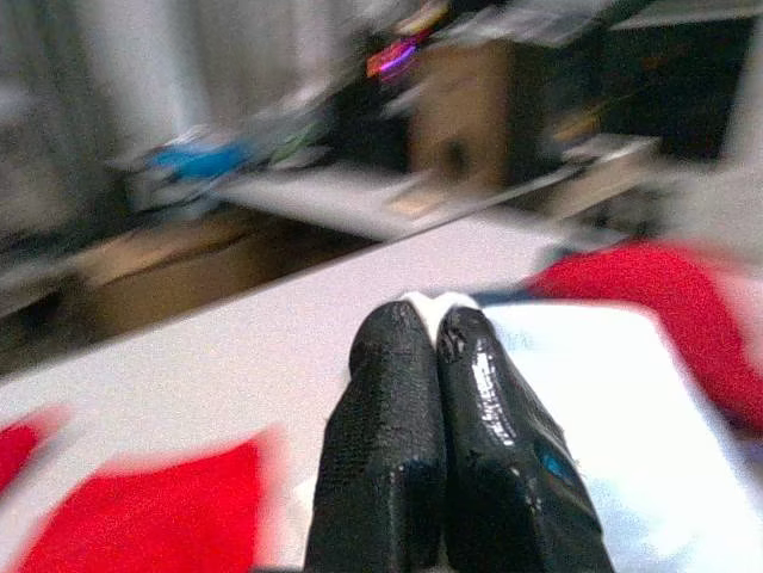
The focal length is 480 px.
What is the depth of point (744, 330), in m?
0.402
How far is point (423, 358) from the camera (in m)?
0.073
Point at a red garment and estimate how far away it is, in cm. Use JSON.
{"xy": [184, 518], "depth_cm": 32.4}
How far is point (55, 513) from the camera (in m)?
0.346
